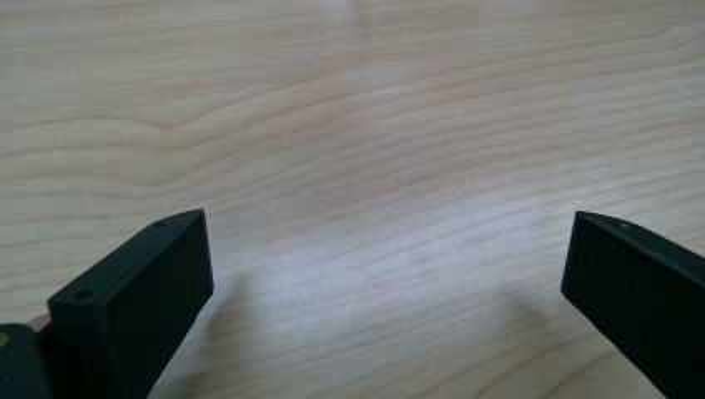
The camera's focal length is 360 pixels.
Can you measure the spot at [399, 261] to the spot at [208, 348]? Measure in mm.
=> Around 58 millimeters, point to point.
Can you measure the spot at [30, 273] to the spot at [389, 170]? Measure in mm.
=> Around 114 millimeters, point to point.
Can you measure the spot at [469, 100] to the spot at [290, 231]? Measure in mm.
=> Around 86 millimeters, point to point.
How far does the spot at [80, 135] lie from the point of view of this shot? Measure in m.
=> It's 0.132 meters away.
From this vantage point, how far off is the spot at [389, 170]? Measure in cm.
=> Maybe 12.4 centimeters.
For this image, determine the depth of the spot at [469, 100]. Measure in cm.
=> Estimated at 14.0 centimeters.
